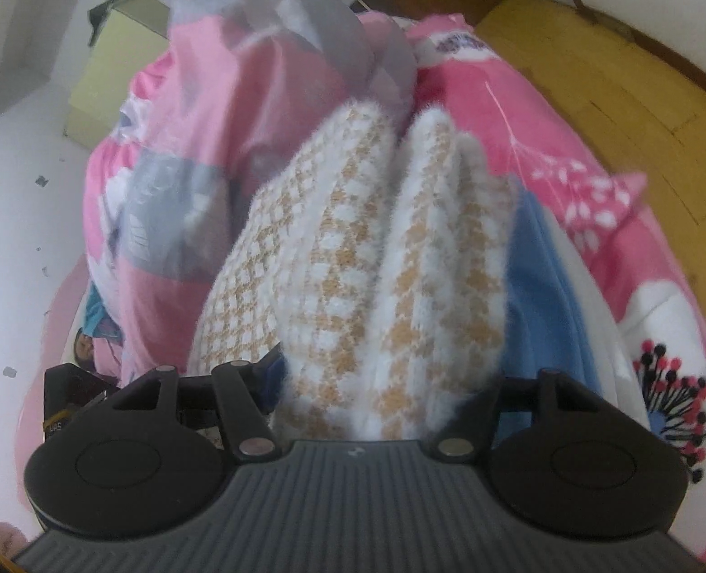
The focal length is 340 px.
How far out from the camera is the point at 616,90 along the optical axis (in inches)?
29.28

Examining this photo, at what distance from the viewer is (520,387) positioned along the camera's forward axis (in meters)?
0.079

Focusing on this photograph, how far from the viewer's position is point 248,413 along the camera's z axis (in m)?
0.069

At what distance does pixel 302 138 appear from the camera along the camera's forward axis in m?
0.340

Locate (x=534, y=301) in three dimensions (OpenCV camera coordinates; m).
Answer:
(0.085, 0.007, 0.142)

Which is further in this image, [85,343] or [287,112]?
[85,343]

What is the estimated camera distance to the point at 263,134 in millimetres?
320

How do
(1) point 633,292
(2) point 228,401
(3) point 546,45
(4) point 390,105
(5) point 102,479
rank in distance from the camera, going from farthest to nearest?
1. (3) point 546,45
2. (4) point 390,105
3. (1) point 633,292
4. (2) point 228,401
5. (5) point 102,479

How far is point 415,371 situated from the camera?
0.249 ft

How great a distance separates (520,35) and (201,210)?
1.801 metres

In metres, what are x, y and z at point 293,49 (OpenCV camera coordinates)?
(-0.069, -0.268, 0.311)

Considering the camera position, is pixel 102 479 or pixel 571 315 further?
pixel 571 315

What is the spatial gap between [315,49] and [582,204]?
34.2cm

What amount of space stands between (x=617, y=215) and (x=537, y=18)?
1.832 m

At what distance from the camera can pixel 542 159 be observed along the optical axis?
0.302 metres

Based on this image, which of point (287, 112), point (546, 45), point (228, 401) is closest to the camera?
point (228, 401)

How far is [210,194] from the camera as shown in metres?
0.329

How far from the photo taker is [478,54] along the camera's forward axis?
48.2 centimetres

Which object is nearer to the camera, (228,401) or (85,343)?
(228,401)

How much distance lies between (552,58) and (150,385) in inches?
64.71

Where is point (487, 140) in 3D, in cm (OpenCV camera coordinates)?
(16.4, -17.8, 36.3)

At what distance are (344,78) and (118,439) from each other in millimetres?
432

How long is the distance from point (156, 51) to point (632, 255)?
7.180 ft
